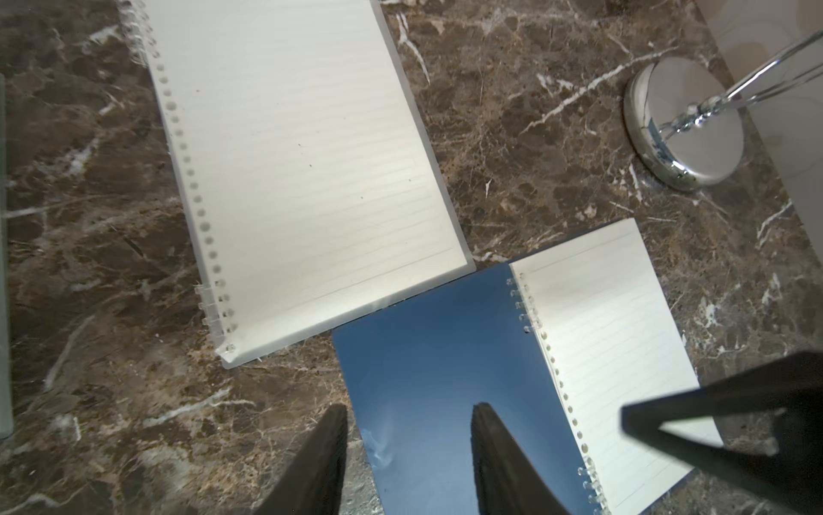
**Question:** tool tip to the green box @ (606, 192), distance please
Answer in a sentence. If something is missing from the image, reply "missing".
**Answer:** missing

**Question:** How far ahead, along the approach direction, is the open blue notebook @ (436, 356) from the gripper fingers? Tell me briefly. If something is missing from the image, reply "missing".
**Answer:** 101 mm more.

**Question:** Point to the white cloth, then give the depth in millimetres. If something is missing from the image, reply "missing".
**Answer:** missing

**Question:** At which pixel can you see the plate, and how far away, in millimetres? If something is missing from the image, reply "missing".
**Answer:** missing

